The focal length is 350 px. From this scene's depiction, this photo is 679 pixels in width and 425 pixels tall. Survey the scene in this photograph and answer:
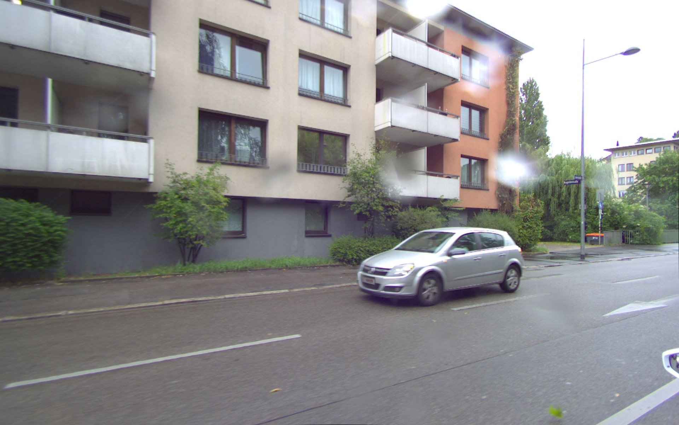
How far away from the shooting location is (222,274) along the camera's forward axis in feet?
31.8

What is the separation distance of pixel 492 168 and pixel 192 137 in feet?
52.4

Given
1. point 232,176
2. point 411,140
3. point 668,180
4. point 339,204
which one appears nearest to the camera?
point 232,176

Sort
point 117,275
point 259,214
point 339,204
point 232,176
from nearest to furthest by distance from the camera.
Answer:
1. point 117,275
2. point 232,176
3. point 259,214
4. point 339,204

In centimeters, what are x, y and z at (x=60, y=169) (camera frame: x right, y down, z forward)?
(-680, -105, 840)

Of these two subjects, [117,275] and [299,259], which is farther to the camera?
[299,259]

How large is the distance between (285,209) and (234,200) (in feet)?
6.09

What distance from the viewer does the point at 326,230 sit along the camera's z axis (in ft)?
47.1

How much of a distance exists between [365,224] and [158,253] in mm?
8116

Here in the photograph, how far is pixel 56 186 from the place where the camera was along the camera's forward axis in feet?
30.8

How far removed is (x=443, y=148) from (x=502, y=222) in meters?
4.48

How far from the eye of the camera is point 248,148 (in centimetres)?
1256

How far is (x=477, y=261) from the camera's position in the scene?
7387mm

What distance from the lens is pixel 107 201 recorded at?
33.7 ft

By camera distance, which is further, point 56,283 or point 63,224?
point 63,224

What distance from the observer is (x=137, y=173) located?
30.6 feet

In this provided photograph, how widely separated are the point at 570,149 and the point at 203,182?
30841mm

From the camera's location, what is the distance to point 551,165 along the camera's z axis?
2965 cm

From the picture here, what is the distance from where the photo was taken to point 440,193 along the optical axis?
15.8m

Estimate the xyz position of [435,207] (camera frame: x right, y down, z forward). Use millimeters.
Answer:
(4059, -322, 15192)

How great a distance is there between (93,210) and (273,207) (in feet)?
17.8

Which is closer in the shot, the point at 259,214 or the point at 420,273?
the point at 420,273

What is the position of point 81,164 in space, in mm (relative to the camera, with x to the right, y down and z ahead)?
(-6470, -1211, 8638)
